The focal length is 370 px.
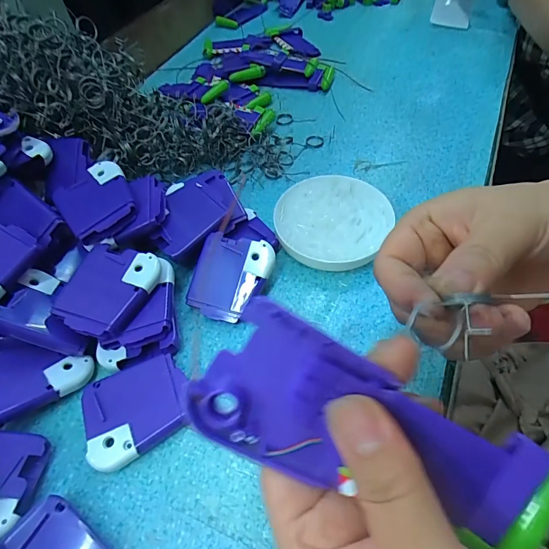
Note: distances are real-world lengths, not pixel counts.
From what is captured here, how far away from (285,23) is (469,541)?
24.98 inches

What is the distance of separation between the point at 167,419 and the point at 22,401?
86 millimetres

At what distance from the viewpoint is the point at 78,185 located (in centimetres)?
27.5

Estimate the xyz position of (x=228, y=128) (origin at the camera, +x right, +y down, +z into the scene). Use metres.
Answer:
(-0.044, -0.138, 0.351)

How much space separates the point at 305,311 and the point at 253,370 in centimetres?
13.9

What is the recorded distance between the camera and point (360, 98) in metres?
0.420

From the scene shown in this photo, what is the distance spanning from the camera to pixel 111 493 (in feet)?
0.674

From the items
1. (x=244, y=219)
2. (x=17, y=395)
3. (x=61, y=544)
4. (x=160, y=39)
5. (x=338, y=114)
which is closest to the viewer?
(x=61, y=544)

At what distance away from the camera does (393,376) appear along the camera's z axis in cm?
12.1

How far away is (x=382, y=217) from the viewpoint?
301 mm

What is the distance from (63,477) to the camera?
0.693 feet

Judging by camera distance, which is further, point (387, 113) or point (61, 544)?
point (387, 113)

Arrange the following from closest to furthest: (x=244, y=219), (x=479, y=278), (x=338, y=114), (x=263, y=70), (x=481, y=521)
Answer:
(x=481, y=521)
(x=479, y=278)
(x=244, y=219)
(x=338, y=114)
(x=263, y=70)

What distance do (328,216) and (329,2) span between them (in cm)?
46.1

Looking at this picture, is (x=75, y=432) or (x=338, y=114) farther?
(x=338, y=114)

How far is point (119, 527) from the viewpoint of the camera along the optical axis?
196 millimetres

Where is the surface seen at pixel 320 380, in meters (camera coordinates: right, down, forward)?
(0.015, 0.034, 0.121)

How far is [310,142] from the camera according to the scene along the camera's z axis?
37.6 cm

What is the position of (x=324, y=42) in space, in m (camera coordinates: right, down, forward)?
(0.067, -0.311, 0.498)

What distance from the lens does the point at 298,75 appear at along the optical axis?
0.438m

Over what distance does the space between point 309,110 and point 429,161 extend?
14.6 cm

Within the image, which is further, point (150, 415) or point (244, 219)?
point (244, 219)

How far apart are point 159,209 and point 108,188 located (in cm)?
4.1
